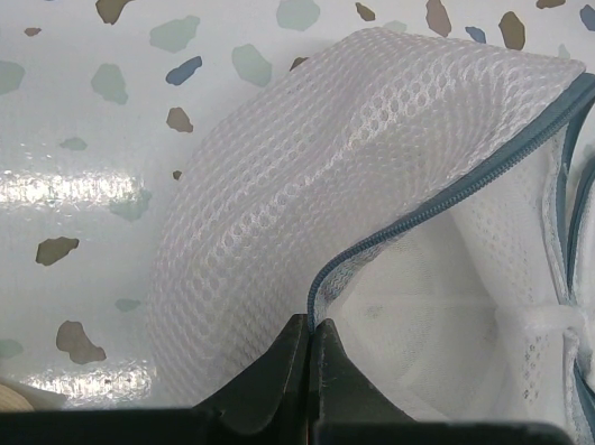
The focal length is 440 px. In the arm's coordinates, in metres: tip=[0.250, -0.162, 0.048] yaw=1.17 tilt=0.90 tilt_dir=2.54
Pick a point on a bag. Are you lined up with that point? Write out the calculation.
Bag: pixel (399, 169)
Spot straight below the gripper: (295, 315)
Gap right in the picture ≈ 0.026 m
Gap up in the picture ≈ 0.052 m
Picture right, in the arm's axes = (cos(yaw), sin(yaw)) = (cos(1.17), sin(1.17)) = (0.390, 0.921)
Picture up, in the arm's axes = (-sin(yaw), cos(yaw)) = (-0.921, 0.390)
Move = gap right × picture right + gap up × picture up = 0.026 × (0.390, 0.921) + 0.052 × (-0.921, 0.390) = (-0.038, 0.044) m
Goal = tip + move = (0.250, -0.162) + (-0.038, 0.044) = (0.212, -0.118) m
Distance to move = √((-0.038)² + 0.044²) = 0.058 m
Lined up (within 0.02 m)? 0.058 ≥ 0.02, so no
